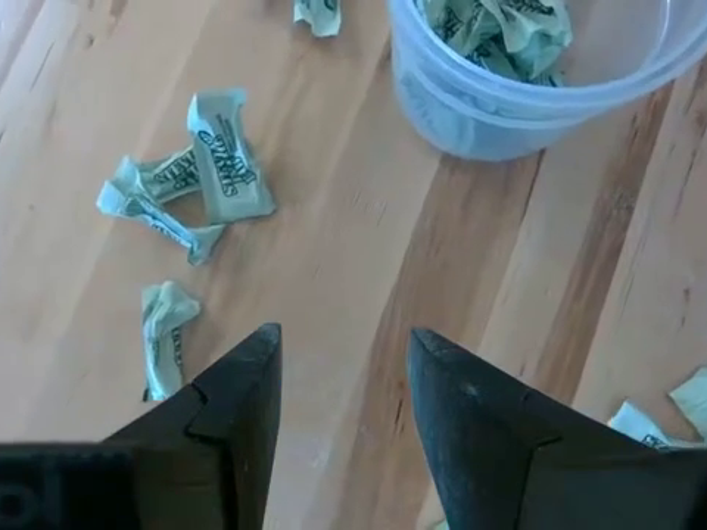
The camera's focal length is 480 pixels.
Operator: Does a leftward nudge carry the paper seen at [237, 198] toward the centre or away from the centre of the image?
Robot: Away from the centre
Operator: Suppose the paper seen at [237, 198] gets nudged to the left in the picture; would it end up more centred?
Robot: No
